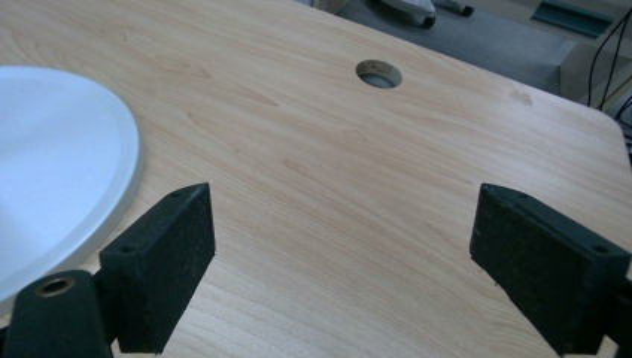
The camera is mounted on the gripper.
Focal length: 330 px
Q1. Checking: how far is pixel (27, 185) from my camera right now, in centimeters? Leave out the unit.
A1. 19.7

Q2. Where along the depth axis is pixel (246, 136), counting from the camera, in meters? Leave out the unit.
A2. 0.259

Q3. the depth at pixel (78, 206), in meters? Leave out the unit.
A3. 0.193

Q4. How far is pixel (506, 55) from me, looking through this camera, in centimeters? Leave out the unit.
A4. 161.0

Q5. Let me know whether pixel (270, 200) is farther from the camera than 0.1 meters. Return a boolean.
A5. true

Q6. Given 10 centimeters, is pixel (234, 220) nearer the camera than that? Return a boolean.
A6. false

